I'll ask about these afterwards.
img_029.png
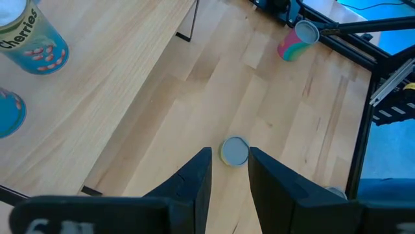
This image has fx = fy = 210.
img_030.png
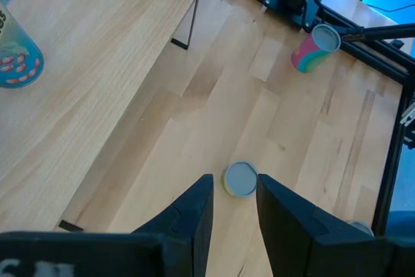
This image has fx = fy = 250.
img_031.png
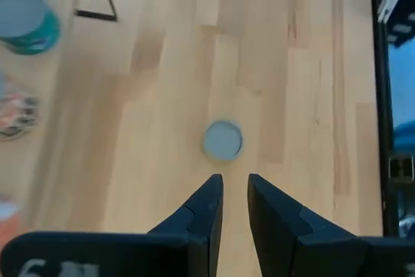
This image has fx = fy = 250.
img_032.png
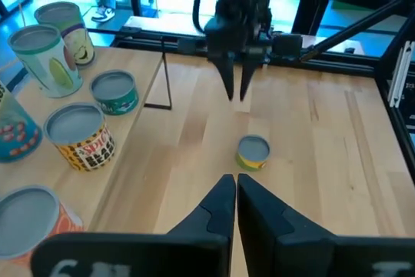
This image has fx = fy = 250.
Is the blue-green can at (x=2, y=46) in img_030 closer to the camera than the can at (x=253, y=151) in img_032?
yes
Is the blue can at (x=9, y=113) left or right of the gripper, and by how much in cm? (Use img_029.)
left by 25.3
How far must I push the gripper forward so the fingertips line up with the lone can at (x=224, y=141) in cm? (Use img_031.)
27.9
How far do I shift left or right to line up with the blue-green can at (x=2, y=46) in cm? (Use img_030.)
left by 21.4
